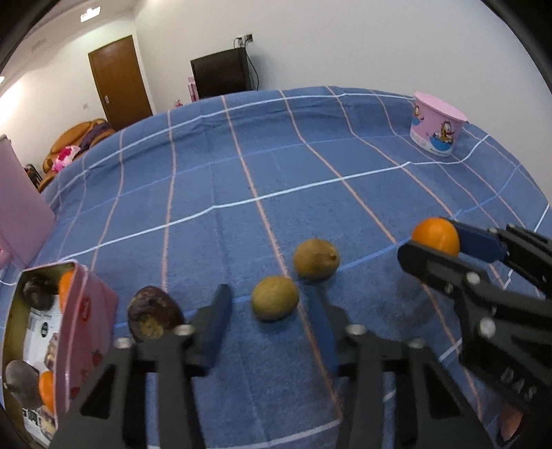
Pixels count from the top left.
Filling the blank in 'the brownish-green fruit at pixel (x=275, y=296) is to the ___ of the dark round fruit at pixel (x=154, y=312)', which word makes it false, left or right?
left
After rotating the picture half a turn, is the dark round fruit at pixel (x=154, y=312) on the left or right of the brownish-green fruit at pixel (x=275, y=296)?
right
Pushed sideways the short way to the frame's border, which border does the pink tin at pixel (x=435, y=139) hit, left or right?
right
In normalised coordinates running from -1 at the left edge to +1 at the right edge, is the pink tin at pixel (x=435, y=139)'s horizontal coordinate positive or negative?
positive
